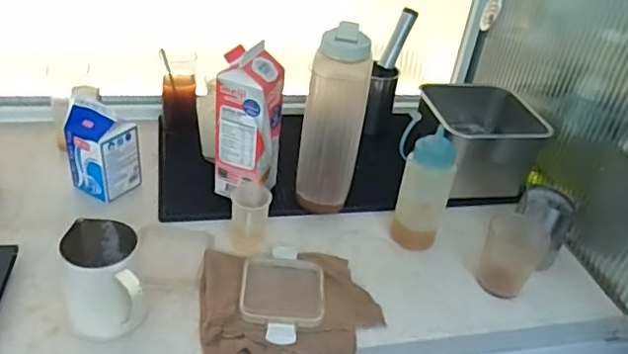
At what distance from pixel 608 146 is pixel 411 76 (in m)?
0.506

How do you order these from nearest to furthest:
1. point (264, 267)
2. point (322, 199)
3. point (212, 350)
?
point (212, 350), point (264, 267), point (322, 199)

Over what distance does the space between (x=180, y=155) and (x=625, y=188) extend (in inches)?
26.34

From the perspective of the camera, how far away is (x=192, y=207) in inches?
32.47

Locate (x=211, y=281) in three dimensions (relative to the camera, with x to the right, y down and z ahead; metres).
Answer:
(-0.128, 0.131, 0.708)

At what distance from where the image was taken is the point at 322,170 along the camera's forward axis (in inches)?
31.18

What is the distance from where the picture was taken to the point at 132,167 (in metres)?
0.835

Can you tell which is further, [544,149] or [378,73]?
[378,73]

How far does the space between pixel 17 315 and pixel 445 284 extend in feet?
1.750

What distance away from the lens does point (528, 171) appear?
929mm

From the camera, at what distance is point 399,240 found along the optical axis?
2.692 ft

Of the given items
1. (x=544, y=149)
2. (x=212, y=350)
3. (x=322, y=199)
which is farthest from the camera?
(x=544, y=149)

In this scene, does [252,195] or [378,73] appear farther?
[378,73]

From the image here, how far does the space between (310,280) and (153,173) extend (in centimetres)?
32.6

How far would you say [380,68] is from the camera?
1.015m

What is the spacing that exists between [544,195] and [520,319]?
201mm

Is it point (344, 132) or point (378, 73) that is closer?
point (344, 132)

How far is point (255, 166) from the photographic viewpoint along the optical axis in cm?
79.4

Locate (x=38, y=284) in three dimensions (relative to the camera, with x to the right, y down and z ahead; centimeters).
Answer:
(-33.8, 13.1, 69.0)

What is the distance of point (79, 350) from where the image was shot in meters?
0.623

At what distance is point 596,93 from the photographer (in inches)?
31.57

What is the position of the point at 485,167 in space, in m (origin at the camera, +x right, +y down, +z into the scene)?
(0.295, -0.016, 0.973)

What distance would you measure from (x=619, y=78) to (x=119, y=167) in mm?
706
